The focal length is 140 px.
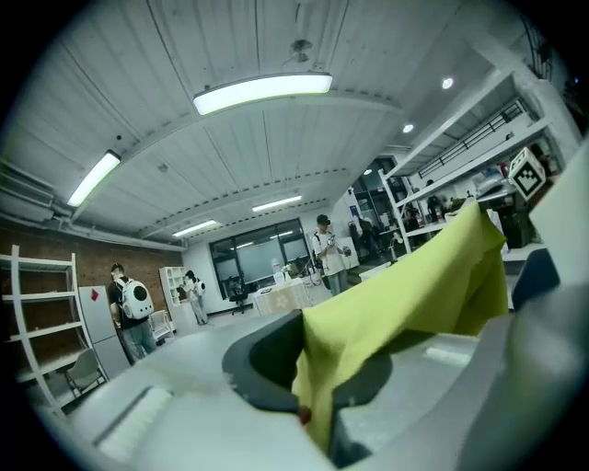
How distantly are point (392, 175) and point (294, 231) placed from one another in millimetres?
3323

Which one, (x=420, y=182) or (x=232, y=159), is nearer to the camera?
(x=232, y=159)

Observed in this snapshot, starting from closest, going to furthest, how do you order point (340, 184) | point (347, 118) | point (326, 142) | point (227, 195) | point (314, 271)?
point (347, 118) → point (326, 142) → point (227, 195) → point (340, 184) → point (314, 271)

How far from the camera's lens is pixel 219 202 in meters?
2.67

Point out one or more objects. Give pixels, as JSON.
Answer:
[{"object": "tablecloth", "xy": [405, 295]}]

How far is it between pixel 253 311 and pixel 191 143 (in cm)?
394.6

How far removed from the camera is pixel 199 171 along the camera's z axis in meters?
1.73

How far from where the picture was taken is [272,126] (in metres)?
1.45

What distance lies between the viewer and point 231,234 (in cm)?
421.5

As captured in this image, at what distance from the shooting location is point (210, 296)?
150.15 inches

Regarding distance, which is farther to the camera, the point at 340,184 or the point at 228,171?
the point at 340,184

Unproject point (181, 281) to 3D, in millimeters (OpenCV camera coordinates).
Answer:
(-3591, 1291, 3446)

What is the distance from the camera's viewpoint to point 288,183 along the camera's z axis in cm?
286.6

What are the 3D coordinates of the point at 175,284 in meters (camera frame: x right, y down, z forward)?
(-3.548, 1.288, 3.130)

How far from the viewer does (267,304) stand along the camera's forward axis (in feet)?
6.03

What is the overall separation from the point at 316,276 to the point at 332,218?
2060 millimetres

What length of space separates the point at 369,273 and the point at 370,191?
5.09m

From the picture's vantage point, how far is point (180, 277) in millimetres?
3460
